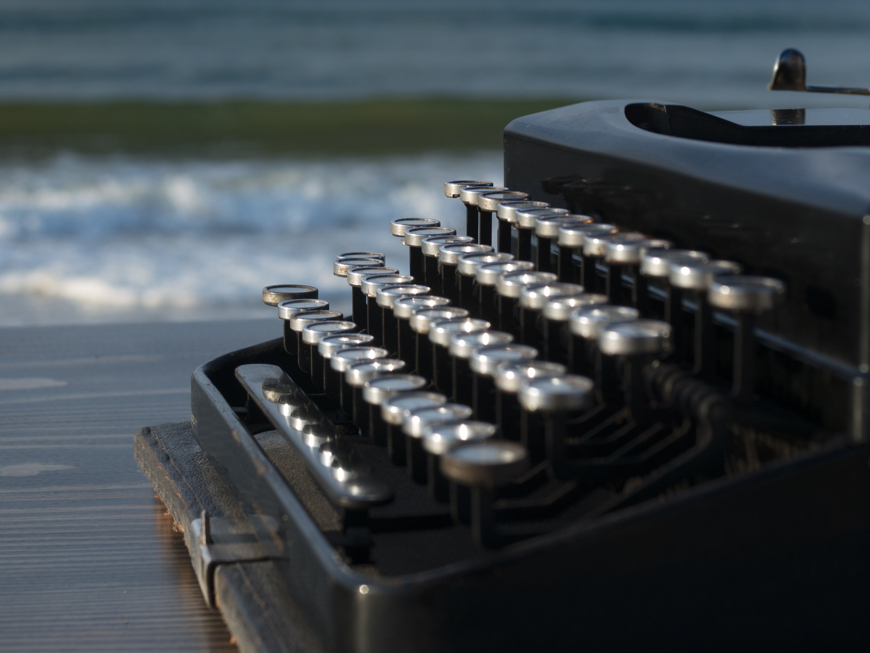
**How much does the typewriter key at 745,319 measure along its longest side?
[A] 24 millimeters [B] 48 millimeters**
[A]

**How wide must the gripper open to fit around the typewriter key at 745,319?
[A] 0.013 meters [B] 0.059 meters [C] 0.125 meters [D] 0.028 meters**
[A]

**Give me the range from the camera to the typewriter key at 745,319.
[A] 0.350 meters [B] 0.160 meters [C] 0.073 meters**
[A]

